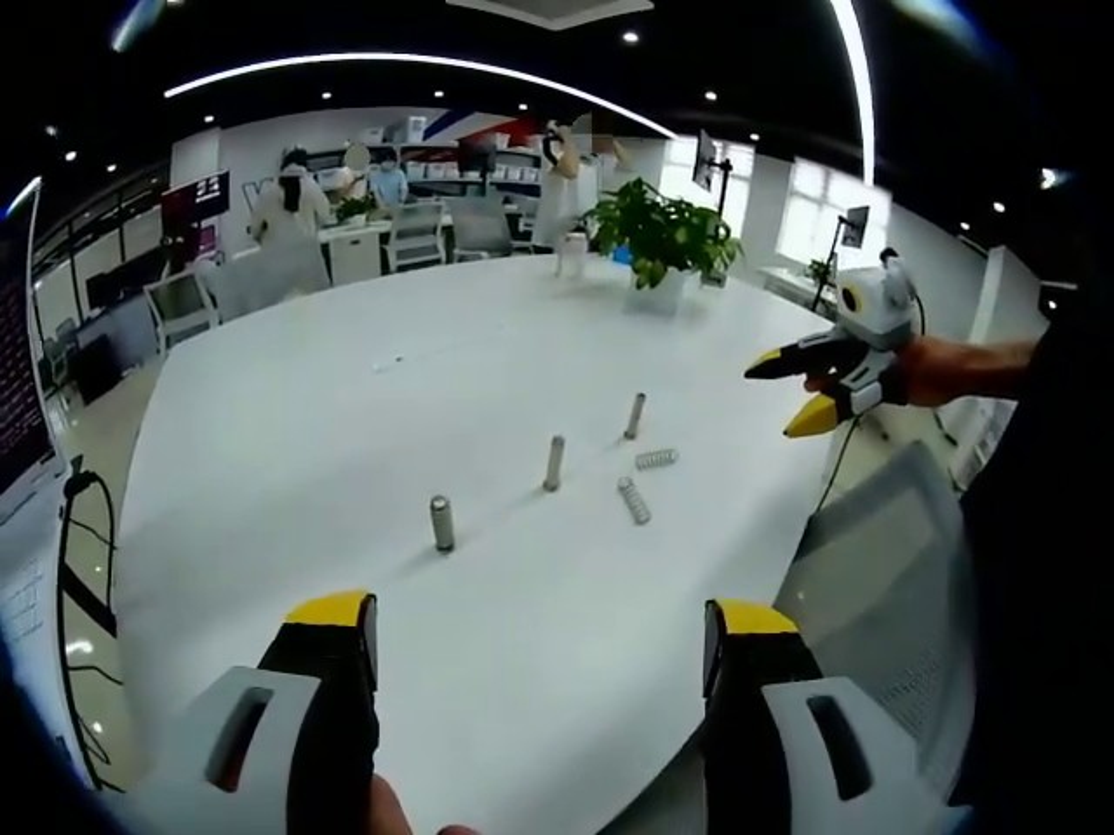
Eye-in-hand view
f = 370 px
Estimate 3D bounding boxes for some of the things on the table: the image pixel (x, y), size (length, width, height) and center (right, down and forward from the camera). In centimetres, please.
1. metal cylinder: [441, 515]; [1.4, 0.9, 5.6]; [-8.7, 8.6, 26.5] cm

